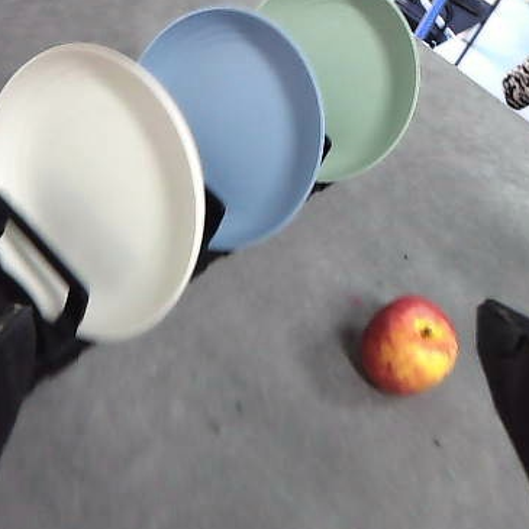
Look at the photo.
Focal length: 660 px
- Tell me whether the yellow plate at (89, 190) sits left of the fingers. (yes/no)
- yes
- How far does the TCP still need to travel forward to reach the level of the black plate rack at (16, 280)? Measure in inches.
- 12.7 in
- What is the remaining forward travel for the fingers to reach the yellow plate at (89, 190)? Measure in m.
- 0.346 m
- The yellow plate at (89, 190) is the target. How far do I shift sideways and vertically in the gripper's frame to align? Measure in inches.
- 4.9 in to the left and 3.9 in down
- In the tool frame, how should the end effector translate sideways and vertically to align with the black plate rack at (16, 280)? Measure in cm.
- 17.9 cm to the left and 16.1 cm down
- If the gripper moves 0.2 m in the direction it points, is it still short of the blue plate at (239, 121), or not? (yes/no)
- yes
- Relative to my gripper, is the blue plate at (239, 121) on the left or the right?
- left
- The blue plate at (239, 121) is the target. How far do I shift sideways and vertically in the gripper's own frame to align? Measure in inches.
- 0.6 in to the left and 2.7 in down
